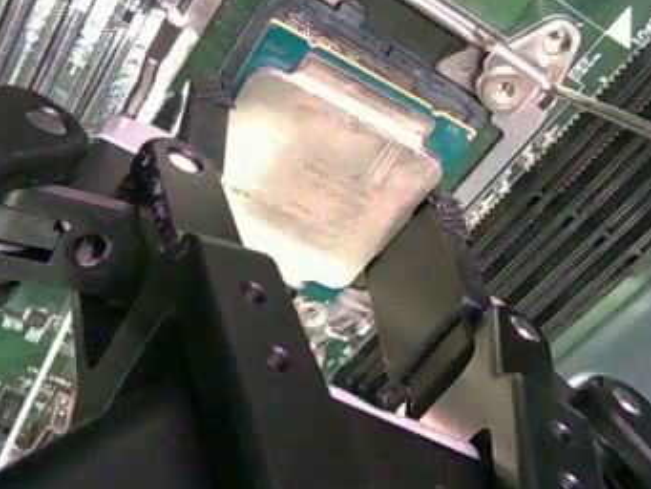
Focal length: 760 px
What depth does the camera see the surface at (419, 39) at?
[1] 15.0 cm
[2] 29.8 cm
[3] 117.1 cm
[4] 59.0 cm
[1] 15.0 cm
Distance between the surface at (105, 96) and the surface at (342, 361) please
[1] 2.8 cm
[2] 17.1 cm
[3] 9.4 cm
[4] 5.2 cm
[3] 9.4 cm
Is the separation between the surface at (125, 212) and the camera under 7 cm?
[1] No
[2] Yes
[1] No
